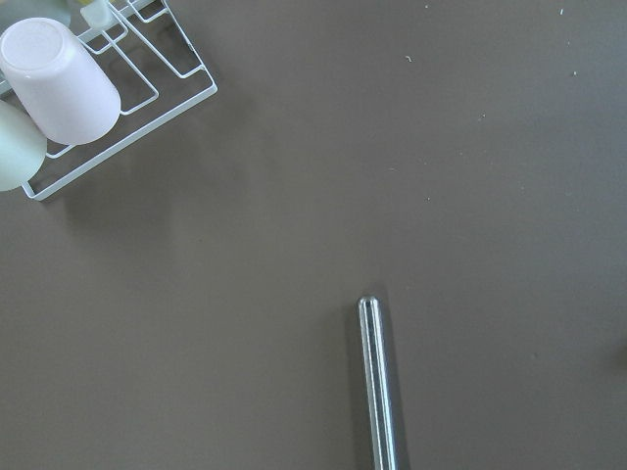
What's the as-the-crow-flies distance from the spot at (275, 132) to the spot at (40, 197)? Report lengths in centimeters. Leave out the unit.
26.0
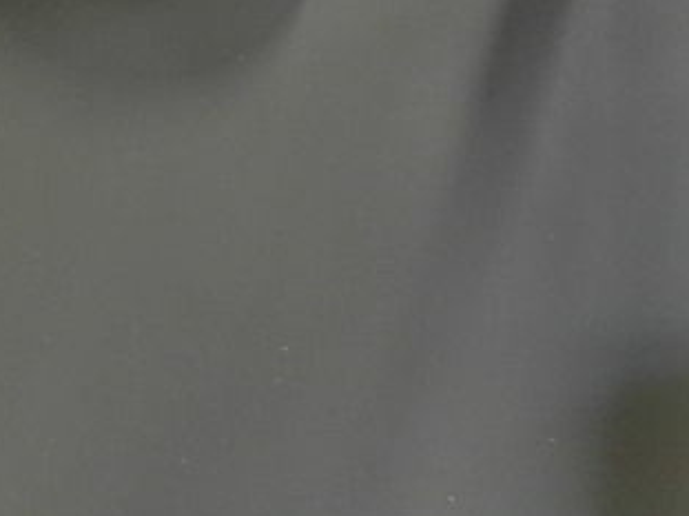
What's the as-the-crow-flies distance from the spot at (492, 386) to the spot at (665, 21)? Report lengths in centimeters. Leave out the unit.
16.5
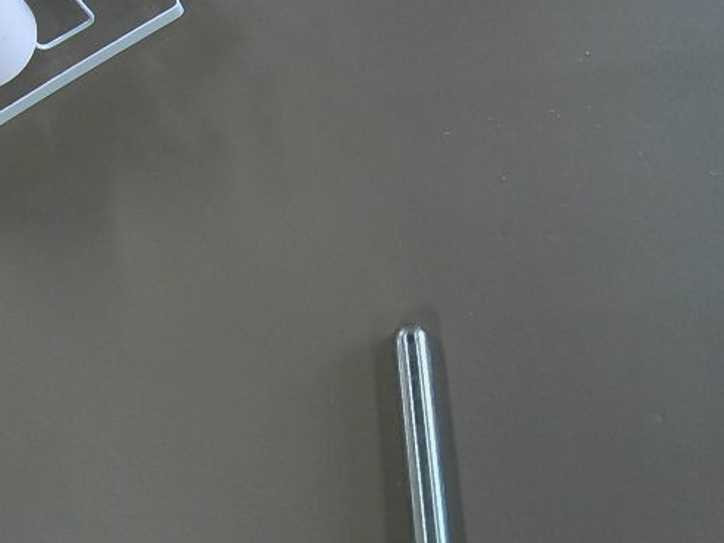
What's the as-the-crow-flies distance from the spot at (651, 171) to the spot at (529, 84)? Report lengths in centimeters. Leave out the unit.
10.3
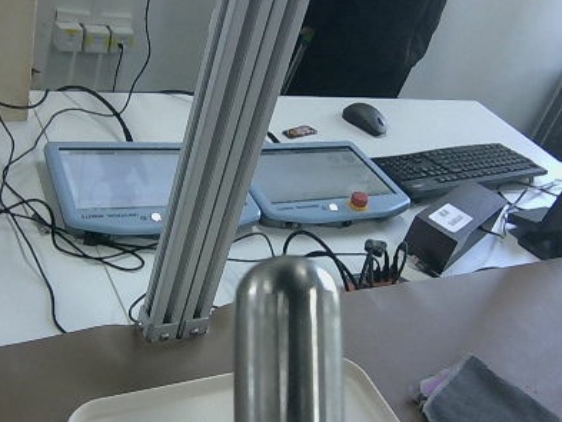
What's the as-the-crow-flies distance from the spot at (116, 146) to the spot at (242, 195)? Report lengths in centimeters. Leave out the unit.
53.0
